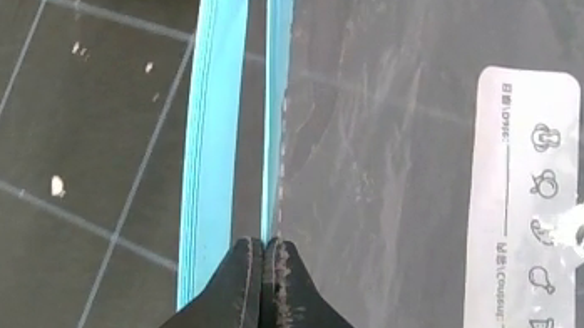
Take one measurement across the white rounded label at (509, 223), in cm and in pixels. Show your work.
Actual span ≈ 4.0 cm
Edge pixels: (468, 222), (573, 225)
Apparent span = √((573 − 468)² + (225 − 222)²) = 105 px
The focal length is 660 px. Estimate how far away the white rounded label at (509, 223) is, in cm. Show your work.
Depth = focal length × actual span ÷ apparent span = 660 × 4.0 ÷ 105 = 25.1 cm
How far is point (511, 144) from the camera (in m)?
0.27
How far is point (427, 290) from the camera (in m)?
0.27
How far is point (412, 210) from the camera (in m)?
0.27
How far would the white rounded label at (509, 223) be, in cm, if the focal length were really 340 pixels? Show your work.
Depth = focal length × actual span ÷ apparent span = 340 × 4.0 ÷ 105 = 13.0 cm
